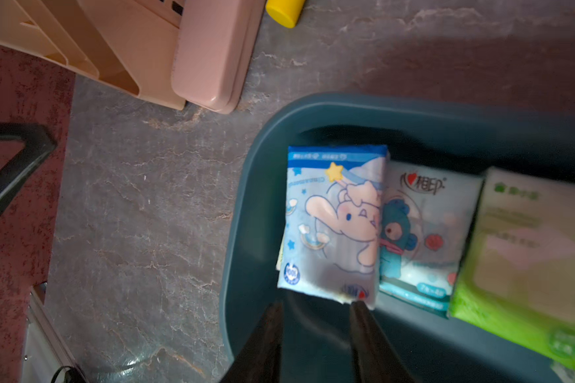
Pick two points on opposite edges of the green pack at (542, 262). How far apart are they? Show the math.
Real size ~ 7.0 cm
Edge pixels: (519, 344), (565, 183)
Apparent size = sqrt((565 - 519)**2 + (344 - 183)**2) = 167 px
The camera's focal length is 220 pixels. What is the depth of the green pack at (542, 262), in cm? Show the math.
Distance from the camera = focal length * real size / apparent size = 220 * 7.0 / 167 = 9.2 cm
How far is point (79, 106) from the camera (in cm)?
35.8
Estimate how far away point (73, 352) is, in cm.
37.6
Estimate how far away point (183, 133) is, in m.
0.250
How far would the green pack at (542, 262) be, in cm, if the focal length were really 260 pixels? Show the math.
Distance from the camera = focal length * real size / apparent size = 260 * 7.0 / 167 = 10.9 cm
